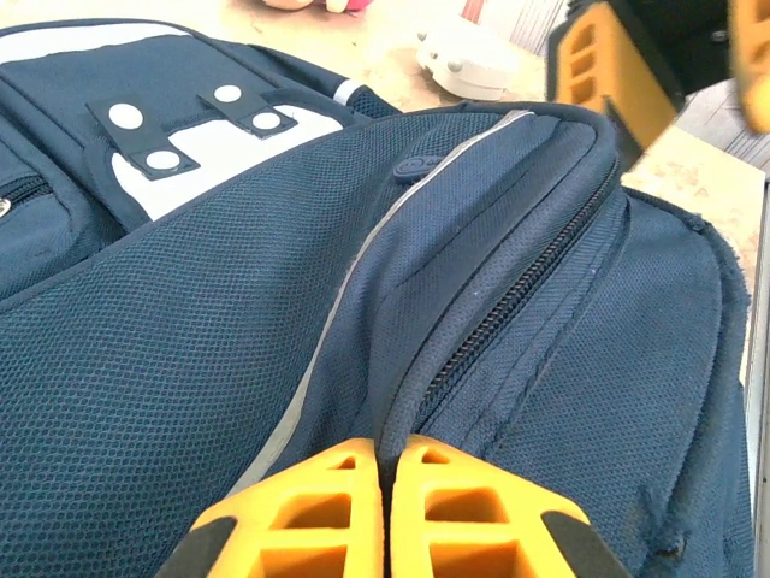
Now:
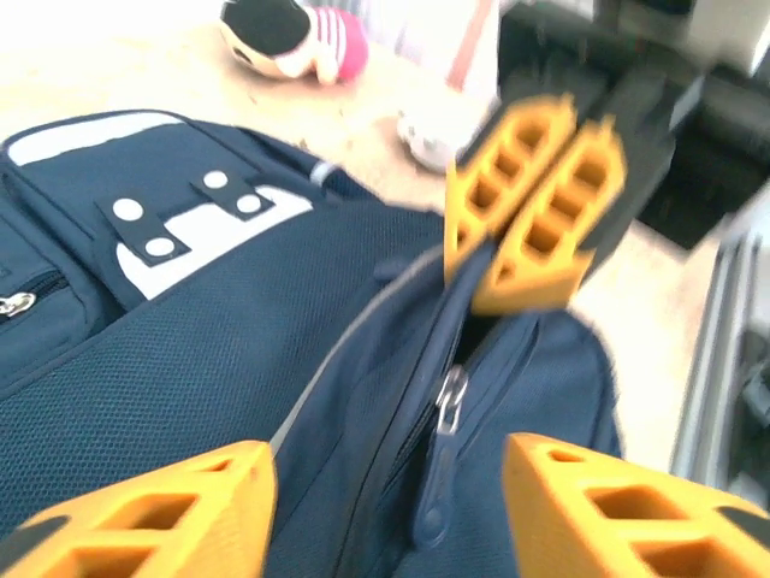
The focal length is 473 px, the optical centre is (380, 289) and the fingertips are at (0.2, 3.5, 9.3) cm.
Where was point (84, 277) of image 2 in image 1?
[71, 184]
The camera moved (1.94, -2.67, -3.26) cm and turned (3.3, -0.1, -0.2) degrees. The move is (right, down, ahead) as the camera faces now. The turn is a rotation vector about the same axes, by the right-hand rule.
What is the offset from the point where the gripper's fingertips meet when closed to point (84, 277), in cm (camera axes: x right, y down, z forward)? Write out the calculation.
Match in image 1: (71, 184)
Lens distortion: small
Corrected for the turn = (71, 184) rotated by (-3.3, 0.1, 0.2) degrees = (76, 211)
Parallax in y = 211 − 277 = -66 px
Pixels from centre = 211 − 289 = -78 px
Depth = (focal length × move down − pixels from centre × move ahead) / parallax = (473 × (-2.67) − (-78) × (-3.26)) / (-66) = (-1262.91 − 254.28) / (-66) = -1517.19 / (-66) = 23.0 cm
Right of the camera ≈ -14.6 cm
Down from the camera ≈ -0.6 cm
From the fingertips = (right, down, depth) − fingertips = (-14.6, -0.6, 23.0) − (0.2, 3.5, 9.3) = (-14.8, -4.1, 13.7) cm
Is that point where the fingertips would close? no
